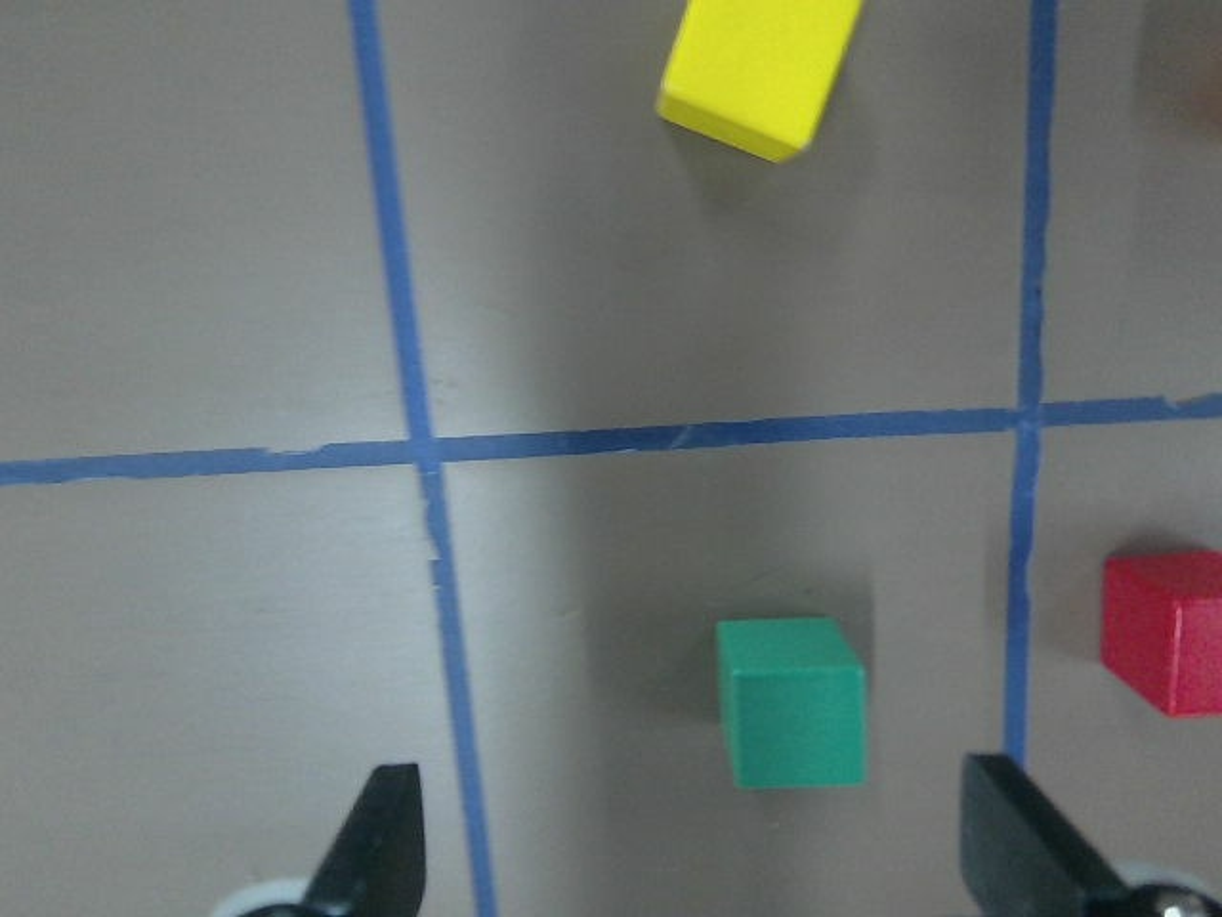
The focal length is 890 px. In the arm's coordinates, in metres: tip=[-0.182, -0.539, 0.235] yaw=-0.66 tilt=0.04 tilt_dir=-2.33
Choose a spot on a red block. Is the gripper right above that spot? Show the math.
Red block: pixel (1159, 597)
Going straight down, the gripper lands at: (649, 509)
Gap right in the picture ≈ 0.210 m
Gap up in the picture ≈ -0.034 m
Picture right, in the arm's axes = (cos(yaw), sin(yaw)) = (cos(-0.66), sin(-0.66)) = (0.790, -0.613)
Picture up, in the arm's axes = (-sin(yaw), cos(yaw)) = (0.613, 0.790)
Move = gap right · picture right + gap up · picture up = 0.210 · (0.790, -0.613) + (-0.034) · (0.613, 0.790) = (0.145, -0.156) m
Target = tip + move = (-0.182, -0.539) + (0.145, -0.156) = (-0.037, -0.695) m
Length of the move = √(0.145² + (-0.156)²) = 0.213 m
Lined up (within 0.02 m)? 0.213 ≥ 0.02, so no
